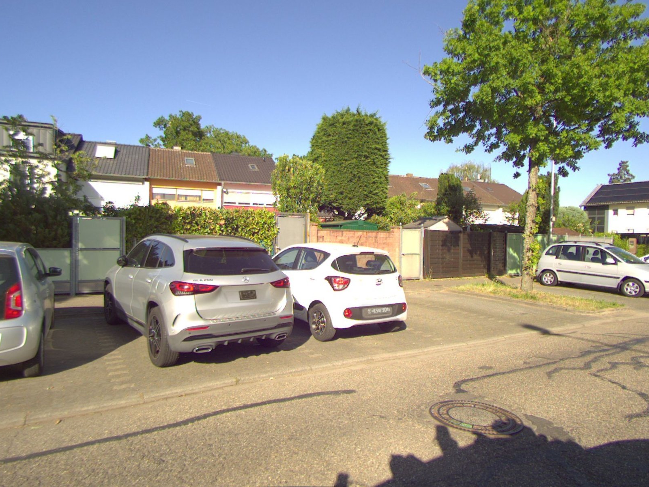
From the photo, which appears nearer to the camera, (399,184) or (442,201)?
(442,201)

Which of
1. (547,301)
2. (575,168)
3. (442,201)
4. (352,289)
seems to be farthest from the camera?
(442,201)

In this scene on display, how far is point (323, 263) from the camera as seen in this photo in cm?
643

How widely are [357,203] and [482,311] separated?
40.2 ft

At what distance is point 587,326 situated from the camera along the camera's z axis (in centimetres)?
834

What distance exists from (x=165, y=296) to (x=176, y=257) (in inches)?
20.7

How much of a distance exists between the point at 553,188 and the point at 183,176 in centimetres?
2306

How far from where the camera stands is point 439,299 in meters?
10.9

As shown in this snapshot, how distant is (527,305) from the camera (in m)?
10.4

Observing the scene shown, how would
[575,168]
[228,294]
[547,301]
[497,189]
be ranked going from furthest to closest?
[497,189]
[575,168]
[547,301]
[228,294]

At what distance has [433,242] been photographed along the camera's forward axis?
15637 millimetres

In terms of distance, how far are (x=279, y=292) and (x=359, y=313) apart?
5.22 ft

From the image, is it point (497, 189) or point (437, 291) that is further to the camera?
point (497, 189)

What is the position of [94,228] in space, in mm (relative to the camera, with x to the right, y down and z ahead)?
(-5504, -340, 9289)

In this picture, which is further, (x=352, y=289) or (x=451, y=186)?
(x=451, y=186)

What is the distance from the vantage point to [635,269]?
522 inches

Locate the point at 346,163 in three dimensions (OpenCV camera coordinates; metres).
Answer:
(1.09, -3.95, 20.65)

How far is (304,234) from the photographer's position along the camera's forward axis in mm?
12457

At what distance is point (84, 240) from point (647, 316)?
13.4 m

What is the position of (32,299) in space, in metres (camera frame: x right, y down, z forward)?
(-3.30, 0.60, 4.34)

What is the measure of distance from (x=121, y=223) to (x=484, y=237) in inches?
559

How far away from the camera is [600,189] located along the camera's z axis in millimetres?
54100

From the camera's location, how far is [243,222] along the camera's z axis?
11.3 meters
